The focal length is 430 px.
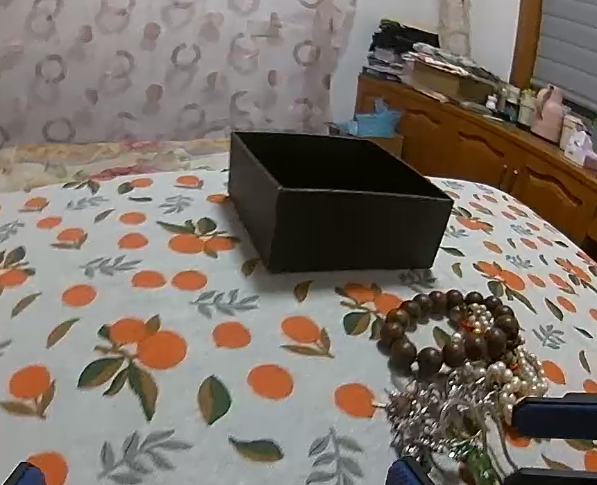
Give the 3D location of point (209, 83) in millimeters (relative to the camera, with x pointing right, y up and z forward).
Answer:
(-411, 827, 2050)

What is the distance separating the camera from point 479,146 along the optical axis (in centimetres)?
165.9

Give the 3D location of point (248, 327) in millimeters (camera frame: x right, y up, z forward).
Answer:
(-26, -44, 218)

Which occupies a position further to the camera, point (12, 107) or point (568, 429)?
point (12, 107)

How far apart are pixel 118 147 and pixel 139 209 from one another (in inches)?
45.00

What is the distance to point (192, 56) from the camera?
1.947 m

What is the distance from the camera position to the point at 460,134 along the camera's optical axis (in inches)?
68.73

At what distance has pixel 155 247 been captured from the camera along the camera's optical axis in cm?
27.6

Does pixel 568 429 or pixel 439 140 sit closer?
pixel 568 429

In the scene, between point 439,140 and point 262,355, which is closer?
point 262,355

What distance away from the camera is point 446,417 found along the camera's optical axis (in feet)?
0.567

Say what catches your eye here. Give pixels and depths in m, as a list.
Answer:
- wooden sideboard [530,164]: 1.442 m

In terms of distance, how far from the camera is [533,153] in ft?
4.656

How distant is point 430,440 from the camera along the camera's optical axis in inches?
6.69

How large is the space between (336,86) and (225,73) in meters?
0.635

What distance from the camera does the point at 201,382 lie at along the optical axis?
0.589 feet

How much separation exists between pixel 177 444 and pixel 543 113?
1.925 metres

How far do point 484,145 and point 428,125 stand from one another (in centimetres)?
35.2
